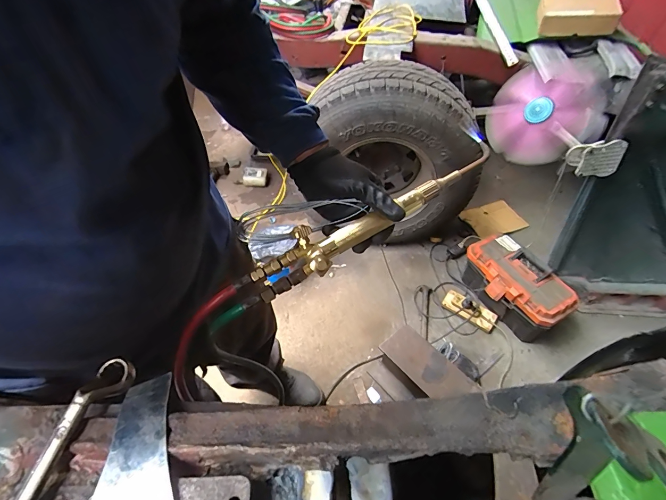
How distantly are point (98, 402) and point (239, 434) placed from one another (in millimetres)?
128

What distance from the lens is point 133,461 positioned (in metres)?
0.235

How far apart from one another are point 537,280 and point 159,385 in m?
1.347

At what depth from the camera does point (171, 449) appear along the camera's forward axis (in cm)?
24.1

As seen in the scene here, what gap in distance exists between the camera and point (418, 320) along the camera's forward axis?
1400 mm

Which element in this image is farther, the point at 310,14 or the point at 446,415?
the point at 310,14

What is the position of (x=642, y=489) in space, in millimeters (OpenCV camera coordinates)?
(174, 135, 197)

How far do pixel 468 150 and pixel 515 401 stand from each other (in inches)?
40.27

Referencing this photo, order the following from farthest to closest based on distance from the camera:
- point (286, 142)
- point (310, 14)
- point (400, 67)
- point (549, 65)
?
point (310, 14) > point (549, 65) > point (400, 67) > point (286, 142)

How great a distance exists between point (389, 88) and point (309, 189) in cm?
77.8

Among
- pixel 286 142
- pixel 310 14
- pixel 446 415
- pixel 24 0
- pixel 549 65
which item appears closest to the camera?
pixel 24 0

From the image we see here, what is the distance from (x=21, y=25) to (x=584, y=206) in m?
1.661

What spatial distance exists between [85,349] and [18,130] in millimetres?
234

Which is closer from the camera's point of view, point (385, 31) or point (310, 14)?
point (385, 31)

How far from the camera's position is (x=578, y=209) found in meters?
1.408

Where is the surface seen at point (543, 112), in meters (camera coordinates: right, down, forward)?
(0.614, -0.401, 1.019)

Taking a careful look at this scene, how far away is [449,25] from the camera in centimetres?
151.4

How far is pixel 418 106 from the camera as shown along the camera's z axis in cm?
108.9

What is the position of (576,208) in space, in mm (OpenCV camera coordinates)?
(987, -169, 1418)

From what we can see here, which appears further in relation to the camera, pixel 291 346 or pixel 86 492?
pixel 291 346

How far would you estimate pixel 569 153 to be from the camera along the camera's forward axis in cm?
110.2

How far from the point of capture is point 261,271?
1.357 feet

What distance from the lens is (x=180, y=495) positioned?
23.0 centimetres
